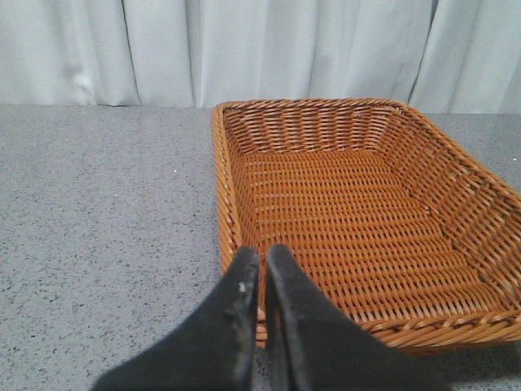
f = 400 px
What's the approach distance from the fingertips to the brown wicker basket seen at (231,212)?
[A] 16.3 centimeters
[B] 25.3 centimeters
A
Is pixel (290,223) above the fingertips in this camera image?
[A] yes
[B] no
A
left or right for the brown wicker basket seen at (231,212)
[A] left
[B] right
A
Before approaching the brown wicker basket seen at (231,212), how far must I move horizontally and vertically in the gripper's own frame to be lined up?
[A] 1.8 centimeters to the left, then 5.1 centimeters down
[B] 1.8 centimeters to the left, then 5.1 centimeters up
A
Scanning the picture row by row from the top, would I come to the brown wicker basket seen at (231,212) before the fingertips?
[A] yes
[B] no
A
